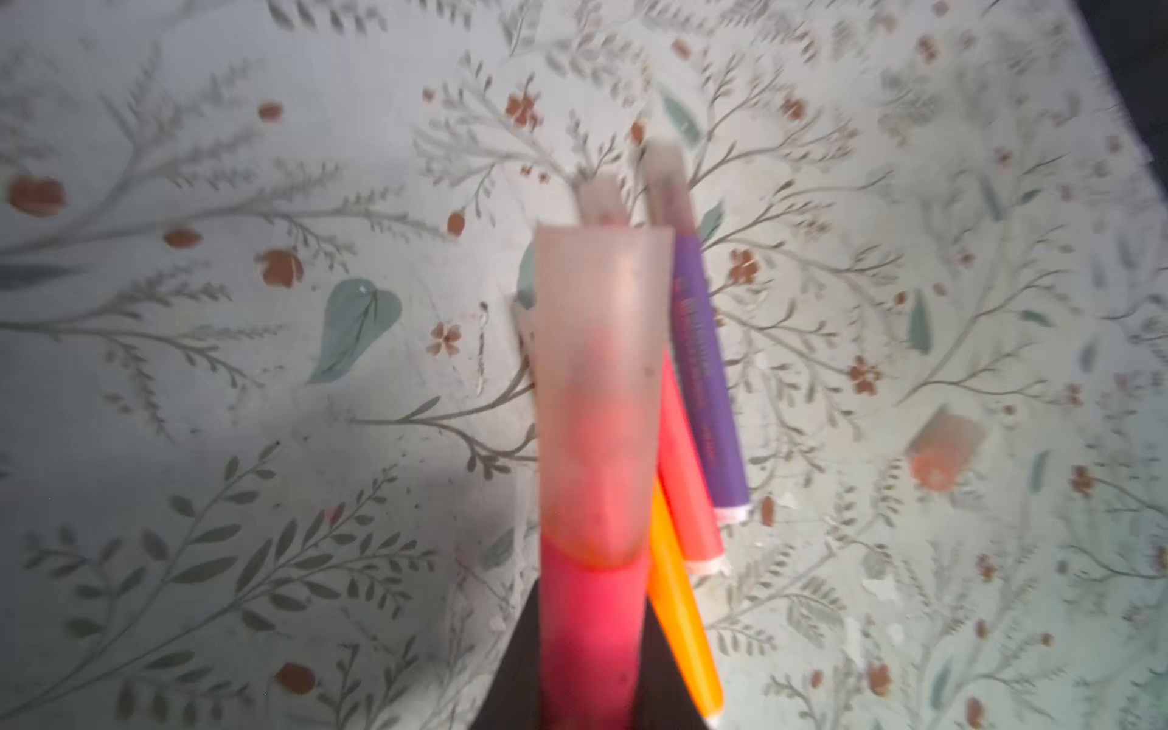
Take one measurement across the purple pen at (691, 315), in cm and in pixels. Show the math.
Physical size ≈ 14.0 cm
Edges: (658, 144), (731, 523)
Size in pixels = √((731 - 658)² + (523 - 144)²) = 386 px
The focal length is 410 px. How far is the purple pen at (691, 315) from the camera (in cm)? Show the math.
Distance = focal length × physical size / size in pixels = 410 × 14.0 / 386 = 14.9 cm
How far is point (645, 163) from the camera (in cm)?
16.5
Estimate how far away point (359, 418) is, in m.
0.120
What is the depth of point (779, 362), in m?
0.173
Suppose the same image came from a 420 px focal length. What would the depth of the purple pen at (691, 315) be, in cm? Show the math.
Distance = focal length × physical size / size in pixels = 420 × 14.0 / 386 = 15.2 cm
